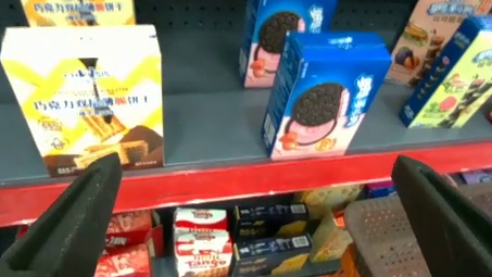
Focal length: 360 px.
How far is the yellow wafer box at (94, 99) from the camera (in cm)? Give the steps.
Physical span ~ 11.1 cm
Edge pixels: (18, 102), (162, 98)
Apparent span = sqrt((162 - 18)**2 + (102 - 98)**2) = 144 px
Depth = focal length * physical span / apparent span = 360 * 11.1 / 144 = 27.8 cm
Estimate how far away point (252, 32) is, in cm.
42.6
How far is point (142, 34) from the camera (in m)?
0.283
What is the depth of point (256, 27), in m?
0.418
